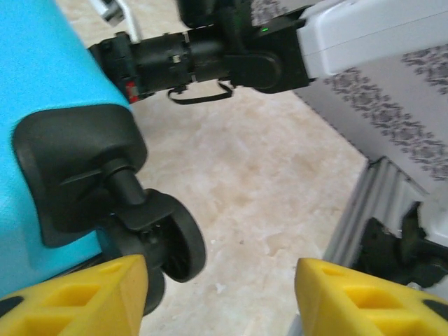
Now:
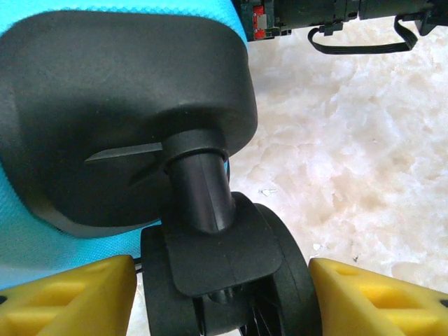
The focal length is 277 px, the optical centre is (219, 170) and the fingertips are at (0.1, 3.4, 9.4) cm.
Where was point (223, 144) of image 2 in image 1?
[133, 163]
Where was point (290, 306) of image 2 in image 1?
[188, 232]
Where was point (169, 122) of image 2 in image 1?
[103, 156]
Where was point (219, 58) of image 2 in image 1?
[121, 121]
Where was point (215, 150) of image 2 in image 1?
[129, 167]
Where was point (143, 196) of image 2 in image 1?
[88, 208]
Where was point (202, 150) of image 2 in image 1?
[122, 167]
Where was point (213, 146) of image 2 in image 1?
[128, 165]
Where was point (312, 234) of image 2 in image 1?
[208, 234]
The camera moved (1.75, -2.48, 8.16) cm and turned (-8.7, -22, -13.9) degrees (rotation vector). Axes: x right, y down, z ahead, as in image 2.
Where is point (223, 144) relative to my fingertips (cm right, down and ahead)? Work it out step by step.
Match in image 1: (133, 163)
Lens distortion: small
Corrected for the turn = (133, 163) rotated by (8.7, 22, 13.9) degrees = (250, 114)
Shift in y = 114 - 144 = -30 px
Pixels from centre = 114 - 170 = -56 px
Depth = (focal length * move down - pixels from centre * move ahead) / shift = (277 * (-2.48) - (-56) * 8.16) / (-30) = (-686.96 - (-456.96)) / (-30) = -230 / (-30) = 7.7 cm
Right of the camera = (x - centre x) * depth / focal length = (223 - 219) * 7.7 / 277 = 0.1 cm
Down from the camera = (y - centre y) * depth / focal length = (144 - 170) * 7.7 / 277 = -0.7 cm
Offset = (right, down, depth) - fingertips = (0.1, -0.7, 7.7) - (0.1, 3.4, 9.4) = (0.0, -4.1, -1.7) cm
Would closing now pinch that exact spot? no
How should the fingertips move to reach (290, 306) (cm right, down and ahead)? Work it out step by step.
Match in image 1: (188, 232)
Lens distortion: small
Corrected for the turn = (188, 232) rotated by (8.7, 22, 13.9) degrees = (286, 194)
Shift in y = 194 - 306 = -112 px
Pixels from centre = 194 - 170 = 24 px
Depth = (focal length * move down - pixels from centre * move ahead) / shift = (277 * (-2.48) - 24 * 8.16) / (-112) = (-686.96 - 195.84) / (-112) = -882.8 / (-112) = 7.9 cm
Right of the camera = (x - centre x) * depth / focal length = (290 - 219) * 7.9 / 277 = 2.0 cm
Down from the camera = (y - centre y) * depth / focal length = (306 - 170) * 7.9 / 277 = 3.9 cm
Offset = (right, down, depth) - fingertips = (2.0, 3.9, 7.9) - (0.1, 3.4, 9.4) = (1.9, 0.5, -1.5) cm
Would closing now pinch that exact spot? yes
